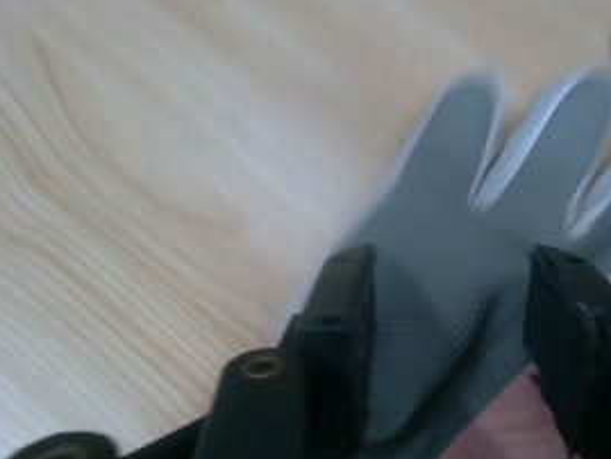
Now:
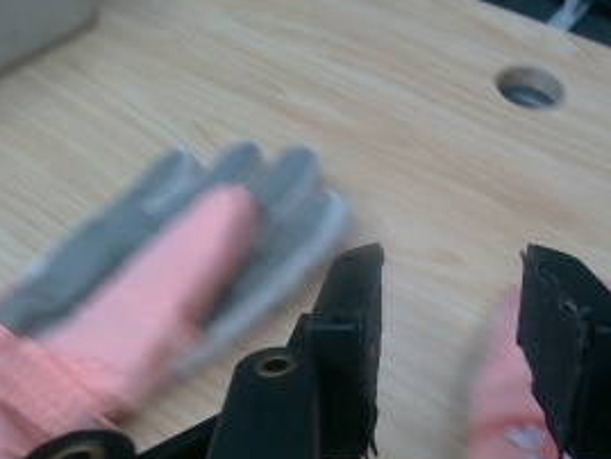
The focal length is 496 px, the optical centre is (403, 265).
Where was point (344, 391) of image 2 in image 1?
on the gripper
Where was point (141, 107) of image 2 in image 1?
out of view
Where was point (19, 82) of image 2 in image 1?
out of view
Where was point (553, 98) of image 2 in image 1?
out of view
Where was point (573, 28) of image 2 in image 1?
out of view
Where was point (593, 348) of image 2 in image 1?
on the gripper
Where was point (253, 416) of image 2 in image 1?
on the gripper
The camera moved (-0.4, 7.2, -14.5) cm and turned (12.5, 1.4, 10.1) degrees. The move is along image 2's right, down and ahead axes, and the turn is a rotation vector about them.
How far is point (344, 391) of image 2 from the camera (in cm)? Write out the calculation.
In image 1: it moves with the camera, so can't triangulate
Estimated depth ≈ 7.6 cm
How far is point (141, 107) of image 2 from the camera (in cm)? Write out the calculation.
In image 1: out of view, so can't triangulate
Estimated depth ≈ 31.7 cm
